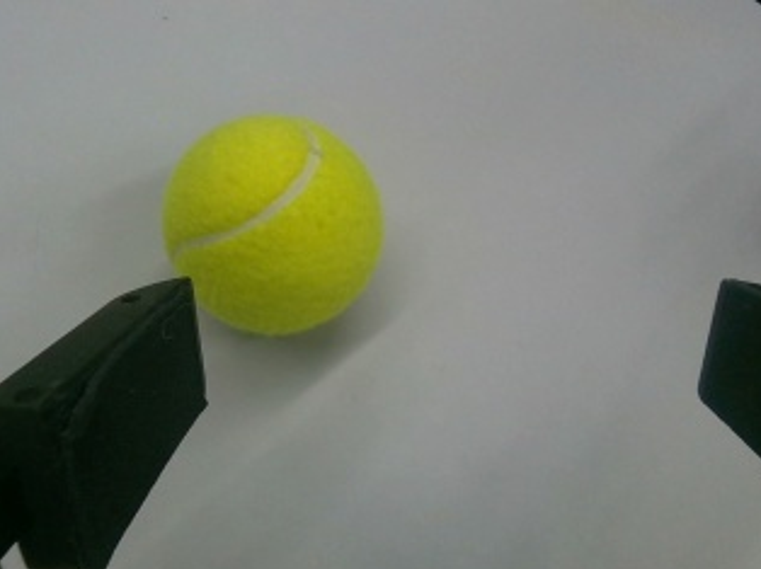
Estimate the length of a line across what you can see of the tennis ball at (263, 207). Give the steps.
Physical size: about 6.1 cm
Opposite edges: (210, 134), (340, 312)
Size in the image = sqrt((340 - 210)^2 + (312 - 134)^2) = 220 px
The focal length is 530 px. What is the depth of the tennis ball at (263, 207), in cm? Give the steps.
Depth = focal length * physical size / size in the image = 530 * 6.1 / 220 = 14.7 cm
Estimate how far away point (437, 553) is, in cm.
16.5
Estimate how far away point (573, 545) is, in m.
0.175
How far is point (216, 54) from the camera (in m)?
0.238
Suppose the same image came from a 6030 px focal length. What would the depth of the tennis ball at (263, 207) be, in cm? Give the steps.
Depth = focal length * physical size / size in the image = 6030 * 6.1 / 220 = 167.2 cm
